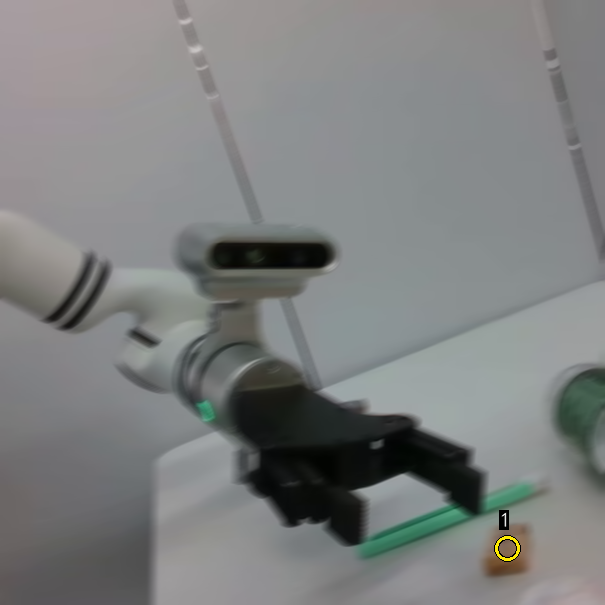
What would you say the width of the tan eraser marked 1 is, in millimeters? Probably around 25 millimeters.
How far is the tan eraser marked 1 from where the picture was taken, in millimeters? Approximately 418 millimeters.
